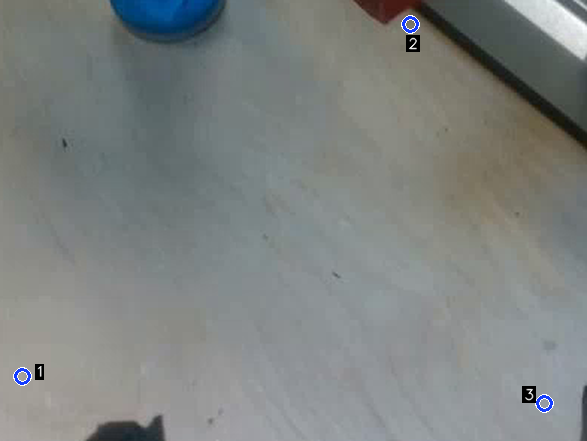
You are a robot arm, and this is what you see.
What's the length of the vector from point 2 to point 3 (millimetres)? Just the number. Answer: 177
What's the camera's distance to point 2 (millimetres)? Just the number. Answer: 406
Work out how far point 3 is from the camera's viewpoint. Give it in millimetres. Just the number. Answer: 327
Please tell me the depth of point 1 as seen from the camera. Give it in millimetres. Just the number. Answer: 353
